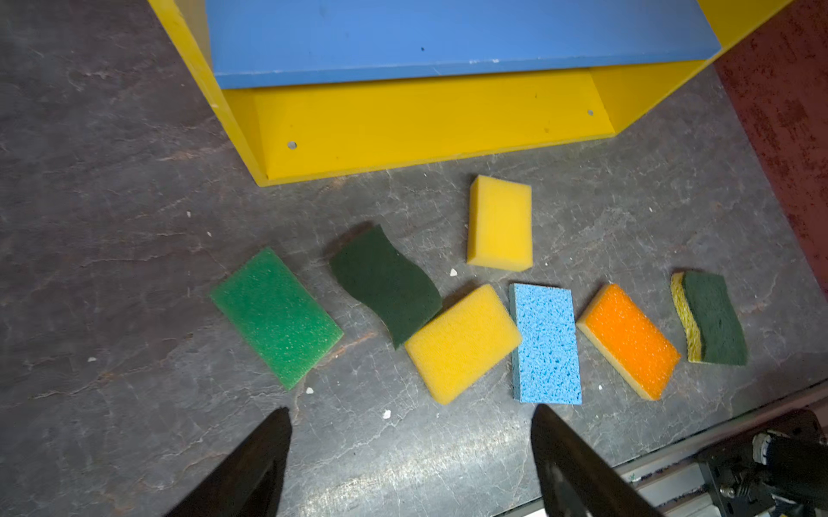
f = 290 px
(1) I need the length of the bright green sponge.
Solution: Approximately 11.2 centimeters.
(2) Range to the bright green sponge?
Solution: Approximately 27.6 centimeters.
